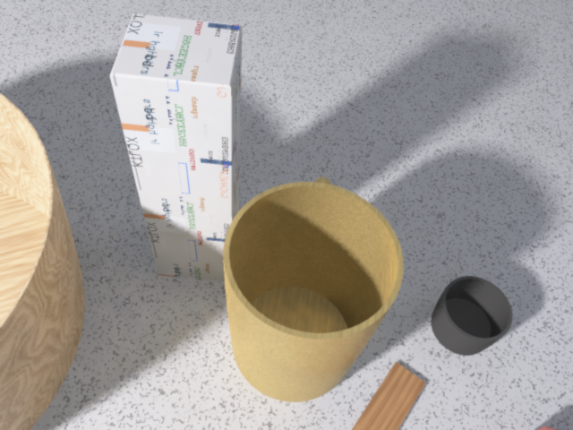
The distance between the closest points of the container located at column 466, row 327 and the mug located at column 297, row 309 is 5 cm.
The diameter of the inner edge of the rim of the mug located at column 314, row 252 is 8 cm.
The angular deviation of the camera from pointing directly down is 35°.
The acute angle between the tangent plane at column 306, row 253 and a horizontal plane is 88°.
